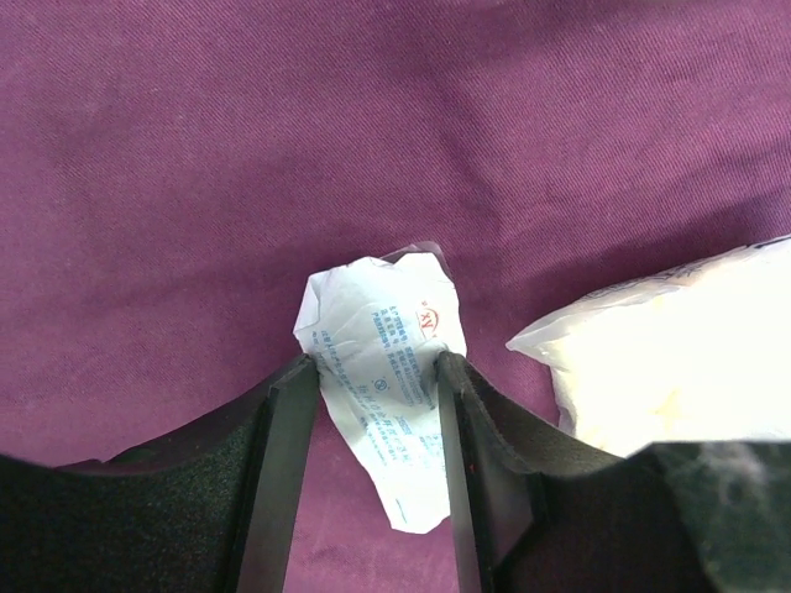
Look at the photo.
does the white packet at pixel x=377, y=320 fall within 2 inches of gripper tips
yes

